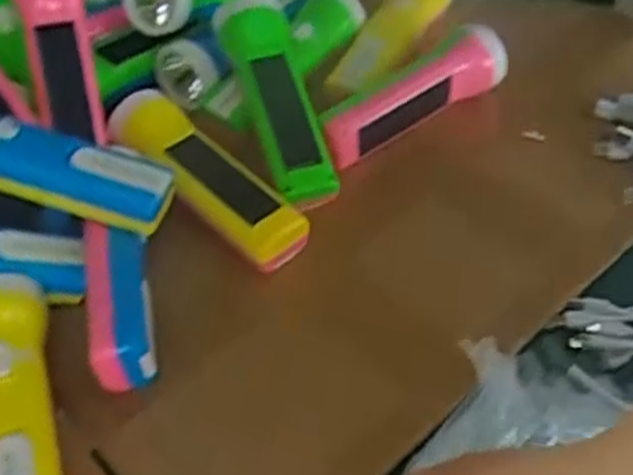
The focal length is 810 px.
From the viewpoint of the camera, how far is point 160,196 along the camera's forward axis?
473 mm

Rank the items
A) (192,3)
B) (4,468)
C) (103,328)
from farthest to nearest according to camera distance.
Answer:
(192,3) > (103,328) > (4,468)

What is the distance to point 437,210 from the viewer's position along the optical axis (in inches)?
22.05

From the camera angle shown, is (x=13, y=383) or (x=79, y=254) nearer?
(x=13, y=383)

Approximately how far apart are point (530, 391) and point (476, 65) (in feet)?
0.863

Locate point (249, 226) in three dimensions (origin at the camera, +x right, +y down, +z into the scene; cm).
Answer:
(-4.2, -0.7, 50.9)

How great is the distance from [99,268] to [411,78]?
265 millimetres

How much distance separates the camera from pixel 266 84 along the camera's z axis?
565mm

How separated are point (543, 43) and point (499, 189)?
0.992 feet

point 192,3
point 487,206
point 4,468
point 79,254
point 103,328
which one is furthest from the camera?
point 192,3

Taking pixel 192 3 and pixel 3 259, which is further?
pixel 192 3

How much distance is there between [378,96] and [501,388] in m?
0.236

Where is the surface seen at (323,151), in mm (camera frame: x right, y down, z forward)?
(5, -59, 553)

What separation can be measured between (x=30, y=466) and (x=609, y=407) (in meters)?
0.309

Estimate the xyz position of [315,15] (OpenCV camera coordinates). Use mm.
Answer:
(-1, -187, 682)

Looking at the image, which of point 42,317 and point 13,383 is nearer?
point 13,383

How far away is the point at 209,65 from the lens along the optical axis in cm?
60.7

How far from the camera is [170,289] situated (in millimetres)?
537

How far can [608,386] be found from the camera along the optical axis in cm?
47.0

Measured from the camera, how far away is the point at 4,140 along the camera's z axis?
0.475m

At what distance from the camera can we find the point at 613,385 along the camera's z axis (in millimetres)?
471

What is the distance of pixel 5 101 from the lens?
0.526m

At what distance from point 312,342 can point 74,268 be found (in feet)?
0.517
